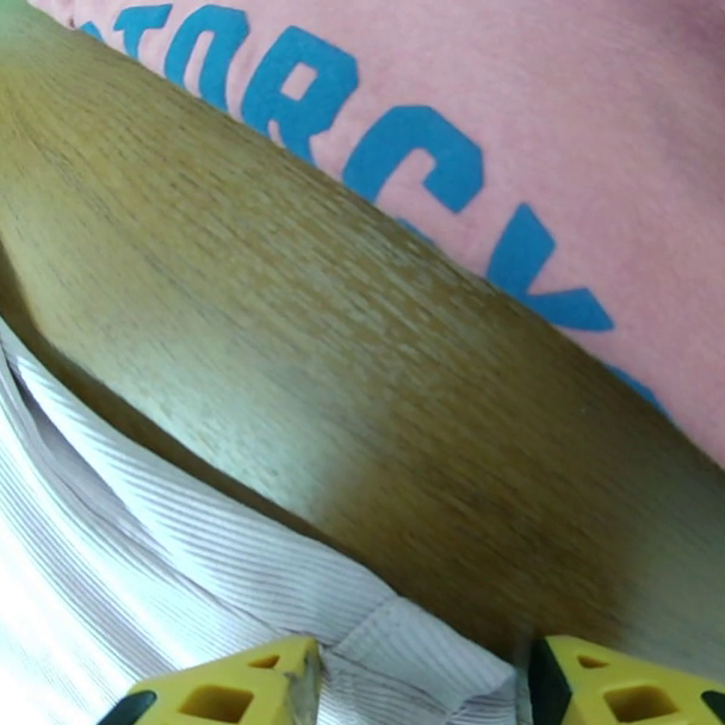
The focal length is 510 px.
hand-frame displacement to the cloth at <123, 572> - Left: 7.5cm, then up: 0.6cm, then forward: 0.6cm
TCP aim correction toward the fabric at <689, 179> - Right: 3.3cm, then up: 8.5cm
